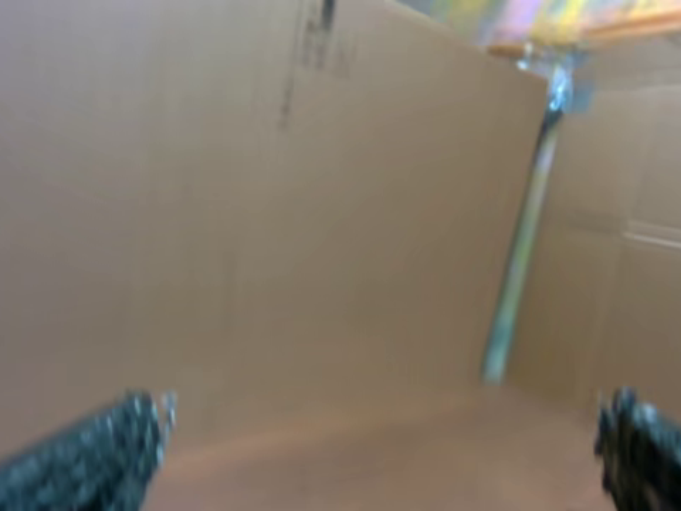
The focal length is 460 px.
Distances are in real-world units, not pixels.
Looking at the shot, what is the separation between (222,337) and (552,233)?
783 mm

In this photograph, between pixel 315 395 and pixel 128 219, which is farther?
pixel 315 395

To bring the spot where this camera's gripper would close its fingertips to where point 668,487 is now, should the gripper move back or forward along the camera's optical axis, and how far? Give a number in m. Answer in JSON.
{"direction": "back", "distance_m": 0.024}

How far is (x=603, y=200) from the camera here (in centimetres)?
96.2

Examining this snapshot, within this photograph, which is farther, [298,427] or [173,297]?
[298,427]

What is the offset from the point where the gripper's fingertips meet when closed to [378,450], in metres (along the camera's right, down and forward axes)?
(0.056, 0.296, 0.681)

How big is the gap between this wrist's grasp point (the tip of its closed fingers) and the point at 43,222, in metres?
0.614

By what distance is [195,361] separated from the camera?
28.58 inches

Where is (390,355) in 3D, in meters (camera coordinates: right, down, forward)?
(0.106, 0.208, 0.953)

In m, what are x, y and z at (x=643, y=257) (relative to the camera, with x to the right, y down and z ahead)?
(0.624, 0.004, 0.890)

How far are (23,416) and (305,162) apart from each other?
51.1 cm

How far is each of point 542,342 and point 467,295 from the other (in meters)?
0.232

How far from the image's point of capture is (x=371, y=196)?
32.93 inches

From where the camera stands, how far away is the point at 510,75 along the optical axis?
3.142 ft

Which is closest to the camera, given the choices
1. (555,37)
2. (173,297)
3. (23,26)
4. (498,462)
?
(23,26)

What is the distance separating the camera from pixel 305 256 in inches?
31.12

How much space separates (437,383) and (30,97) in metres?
0.900

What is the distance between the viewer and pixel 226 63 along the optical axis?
65.2cm

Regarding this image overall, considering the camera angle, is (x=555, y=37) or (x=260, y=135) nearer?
(x=260, y=135)

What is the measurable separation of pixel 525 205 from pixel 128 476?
112.5cm

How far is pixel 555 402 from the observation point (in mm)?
1039

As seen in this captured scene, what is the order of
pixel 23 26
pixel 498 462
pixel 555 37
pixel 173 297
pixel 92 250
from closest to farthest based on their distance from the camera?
1. pixel 23 26
2. pixel 92 250
3. pixel 173 297
4. pixel 498 462
5. pixel 555 37

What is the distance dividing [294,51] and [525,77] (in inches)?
22.28

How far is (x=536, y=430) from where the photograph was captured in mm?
907

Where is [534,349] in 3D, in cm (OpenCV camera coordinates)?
(47.8, 23.3, 109.5)

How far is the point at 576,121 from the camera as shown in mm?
1015

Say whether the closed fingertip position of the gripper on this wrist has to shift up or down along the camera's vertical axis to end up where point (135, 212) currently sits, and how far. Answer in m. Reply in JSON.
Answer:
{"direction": "up", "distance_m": 0.091}
